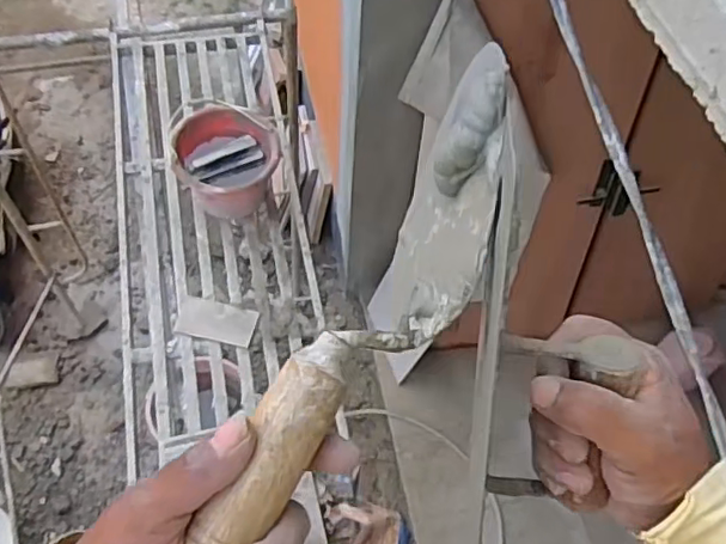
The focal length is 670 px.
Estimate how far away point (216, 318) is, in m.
1.65
